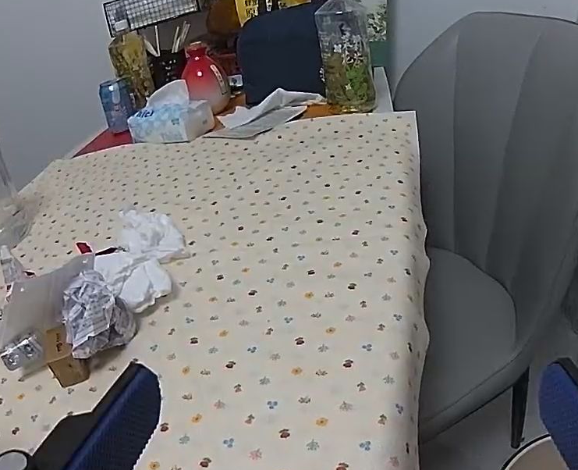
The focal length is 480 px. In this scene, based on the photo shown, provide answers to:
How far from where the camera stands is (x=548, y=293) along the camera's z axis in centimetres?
60.8

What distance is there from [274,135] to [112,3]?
0.66 metres

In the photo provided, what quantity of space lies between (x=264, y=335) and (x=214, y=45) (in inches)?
37.00

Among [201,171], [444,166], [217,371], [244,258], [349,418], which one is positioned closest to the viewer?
[349,418]

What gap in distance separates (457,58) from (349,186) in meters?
0.43

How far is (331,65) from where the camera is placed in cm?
77.6

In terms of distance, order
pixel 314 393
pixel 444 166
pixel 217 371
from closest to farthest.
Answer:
pixel 314 393
pixel 217 371
pixel 444 166

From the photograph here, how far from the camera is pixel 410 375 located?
1.117 ft

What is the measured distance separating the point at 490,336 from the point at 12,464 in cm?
74.9

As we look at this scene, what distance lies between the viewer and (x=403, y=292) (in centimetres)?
40.3

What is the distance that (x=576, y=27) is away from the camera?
0.60 meters

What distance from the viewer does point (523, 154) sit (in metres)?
0.71

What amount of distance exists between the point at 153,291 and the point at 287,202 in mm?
207

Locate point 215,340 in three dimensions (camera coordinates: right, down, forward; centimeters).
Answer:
(-6.2, 8.7, 38.9)

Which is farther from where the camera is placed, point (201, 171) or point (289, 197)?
point (201, 171)

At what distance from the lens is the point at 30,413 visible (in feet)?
1.13

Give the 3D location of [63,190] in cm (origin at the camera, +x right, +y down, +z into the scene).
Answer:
(-39.4, -7.5, 76.6)

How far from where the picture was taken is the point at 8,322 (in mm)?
363

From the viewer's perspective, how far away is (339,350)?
35.3cm

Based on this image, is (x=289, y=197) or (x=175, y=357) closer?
(x=175, y=357)

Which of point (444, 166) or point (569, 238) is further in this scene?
point (444, 166)

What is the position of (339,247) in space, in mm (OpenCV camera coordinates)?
(50, 13, 470)

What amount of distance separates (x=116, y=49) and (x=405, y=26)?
70.0cm
